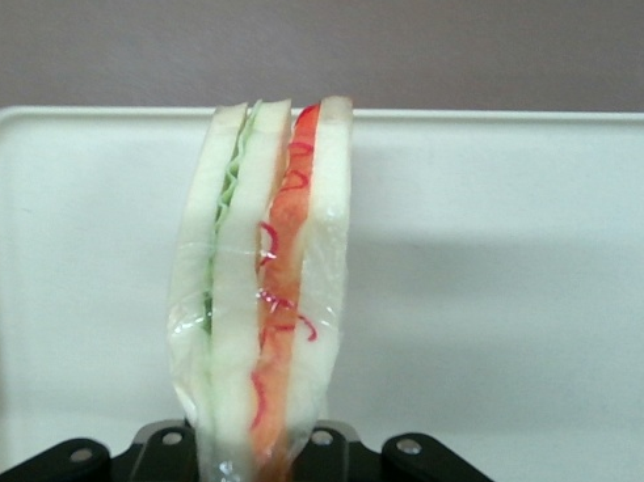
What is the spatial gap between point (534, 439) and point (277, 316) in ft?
0.75

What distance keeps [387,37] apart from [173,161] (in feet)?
0.40

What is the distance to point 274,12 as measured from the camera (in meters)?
0.24

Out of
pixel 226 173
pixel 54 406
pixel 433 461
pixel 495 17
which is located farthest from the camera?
pixel 54 406

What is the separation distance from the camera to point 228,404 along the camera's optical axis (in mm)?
111

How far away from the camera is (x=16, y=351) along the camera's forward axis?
26.6cm

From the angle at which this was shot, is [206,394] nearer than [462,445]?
Yes

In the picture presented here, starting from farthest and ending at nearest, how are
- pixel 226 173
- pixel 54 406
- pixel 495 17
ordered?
pixel 54 406 → pixel 495 17 → pixel 226 173

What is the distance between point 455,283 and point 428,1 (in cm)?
14.0

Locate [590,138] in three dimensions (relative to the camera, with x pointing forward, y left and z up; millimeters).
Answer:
(259, -133, 51)

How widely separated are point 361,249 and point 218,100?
104 millimetres

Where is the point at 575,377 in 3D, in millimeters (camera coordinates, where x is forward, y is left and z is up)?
(279, -134, -73)

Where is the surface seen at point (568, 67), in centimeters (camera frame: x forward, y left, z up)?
(25.4, -12.0, 8.5)

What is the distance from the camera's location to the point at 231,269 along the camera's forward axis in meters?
0.12

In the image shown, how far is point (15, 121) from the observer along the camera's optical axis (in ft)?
0.81

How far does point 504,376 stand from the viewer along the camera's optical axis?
0.28m

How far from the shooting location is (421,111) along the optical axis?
9.95 inches

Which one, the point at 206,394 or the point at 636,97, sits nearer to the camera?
the point at 206,394

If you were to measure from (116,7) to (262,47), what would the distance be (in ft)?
0.25

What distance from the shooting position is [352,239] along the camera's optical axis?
0.859 feet

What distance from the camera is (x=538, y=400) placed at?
0.920 feet

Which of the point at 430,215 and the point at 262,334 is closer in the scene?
the point at 262,334

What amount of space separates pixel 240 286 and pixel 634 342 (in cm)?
24.6
